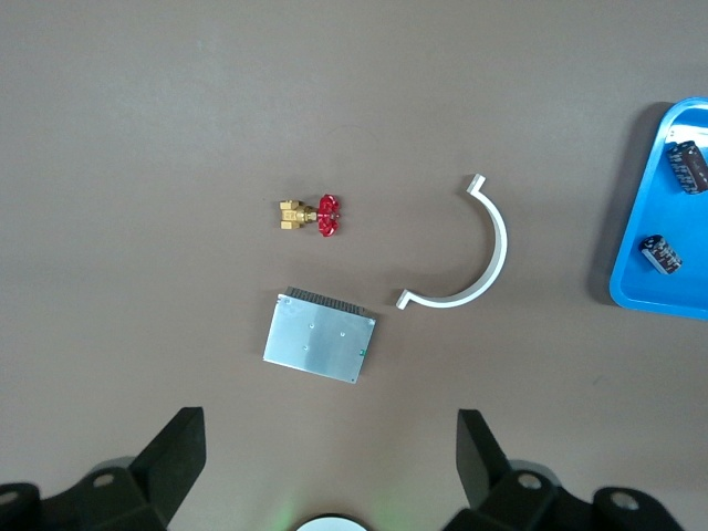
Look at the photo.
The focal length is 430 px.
From this vantage point, how far off is the grey metal box at pixel column 321, row 334?
=> 56.1 centimeters.
How much distance separates the camera from the white curved clamp at pixel column 480, row 287?
=> 55.8 centimeters.
Grasp planning: width of the grey metal box at pixel column 321, row 334?
=> 12.9 centimeters.
